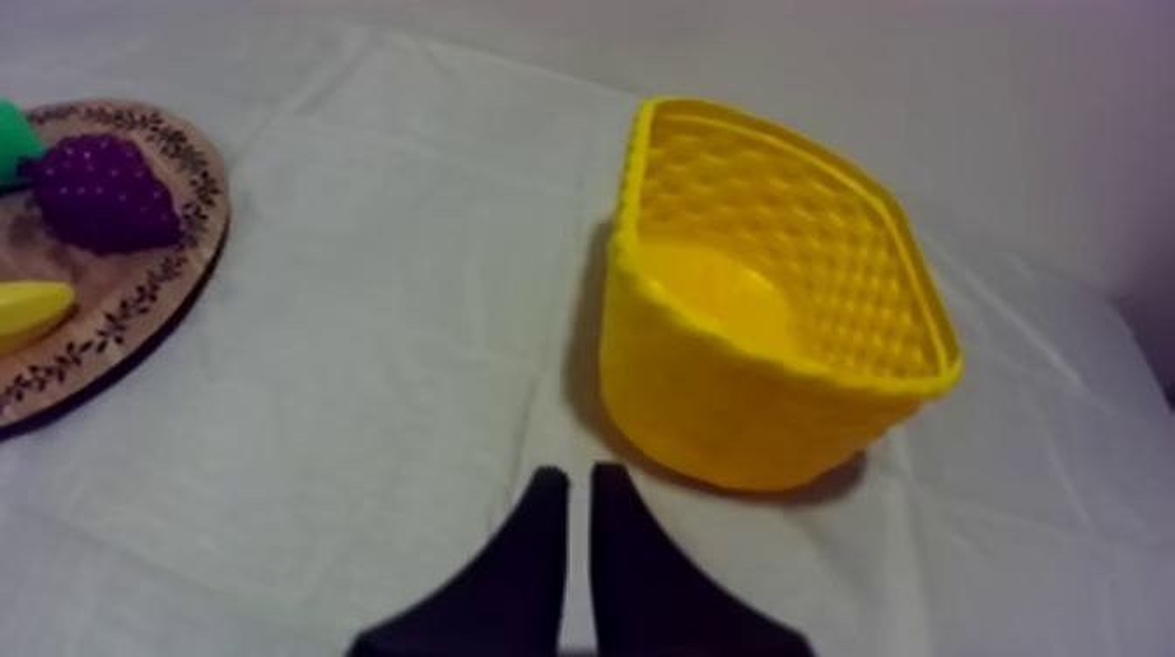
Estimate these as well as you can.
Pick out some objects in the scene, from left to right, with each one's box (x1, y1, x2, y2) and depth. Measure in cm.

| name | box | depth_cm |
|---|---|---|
| brown patterned plate | [0, 100, 229, 437] | 28.3 |
| purple toy grapes | [17, 135, 180, 253] | 28.4 |
| yellow plastic basket | [600, 98, 962, 491] | 44.7 |

